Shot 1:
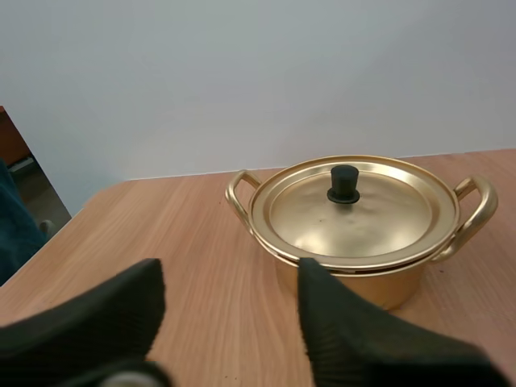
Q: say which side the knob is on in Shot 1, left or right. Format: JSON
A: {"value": "right"}
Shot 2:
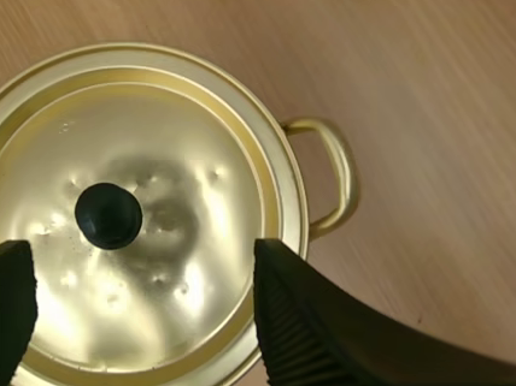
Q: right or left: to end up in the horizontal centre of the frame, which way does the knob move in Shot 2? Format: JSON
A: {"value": "right"}
